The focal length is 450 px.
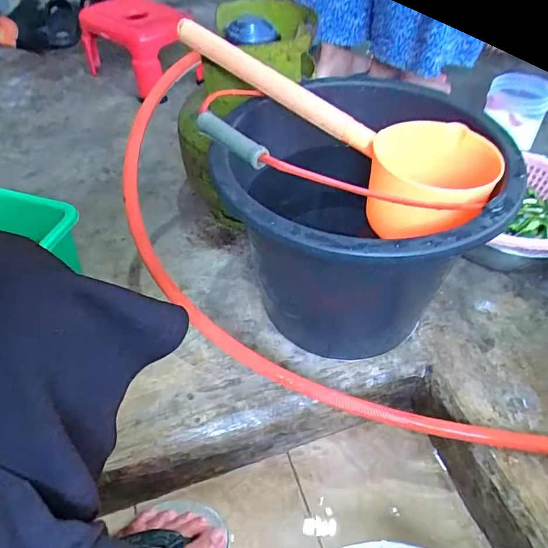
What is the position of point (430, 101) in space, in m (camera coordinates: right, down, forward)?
(0.204, -0.226, 0.594)

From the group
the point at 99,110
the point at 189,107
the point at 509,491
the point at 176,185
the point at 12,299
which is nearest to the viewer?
the point at 12,299

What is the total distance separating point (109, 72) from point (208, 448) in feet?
3.20

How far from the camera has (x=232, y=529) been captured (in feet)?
1.78

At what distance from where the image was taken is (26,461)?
0.25 meters

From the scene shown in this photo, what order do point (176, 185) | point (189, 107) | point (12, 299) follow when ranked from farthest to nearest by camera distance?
point (176, 185)
point (189, 107)
point (12, 299)

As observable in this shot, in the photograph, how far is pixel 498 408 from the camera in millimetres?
543

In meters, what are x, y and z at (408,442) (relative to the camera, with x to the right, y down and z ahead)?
(0.184, 0.230, 0.619)

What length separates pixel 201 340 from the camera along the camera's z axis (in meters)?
0.61

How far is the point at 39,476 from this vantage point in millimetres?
251

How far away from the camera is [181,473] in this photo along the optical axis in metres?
0.56

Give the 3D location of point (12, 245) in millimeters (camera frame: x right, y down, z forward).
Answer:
(-156, -17, 271)

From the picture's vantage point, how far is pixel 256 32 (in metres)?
0.56

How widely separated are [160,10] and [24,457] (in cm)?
102.8

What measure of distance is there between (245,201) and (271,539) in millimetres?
400

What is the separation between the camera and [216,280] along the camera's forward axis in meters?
0.69

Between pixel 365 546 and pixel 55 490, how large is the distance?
1.124ft

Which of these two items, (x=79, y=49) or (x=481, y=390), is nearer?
(x=481, y=390)

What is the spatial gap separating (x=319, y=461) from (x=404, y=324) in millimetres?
212

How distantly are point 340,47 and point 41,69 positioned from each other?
0.73 metres

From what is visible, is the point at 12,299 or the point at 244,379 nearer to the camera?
the point at 12,299

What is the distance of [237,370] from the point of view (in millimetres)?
585

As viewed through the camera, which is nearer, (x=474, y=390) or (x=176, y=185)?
(x=474, y=390)
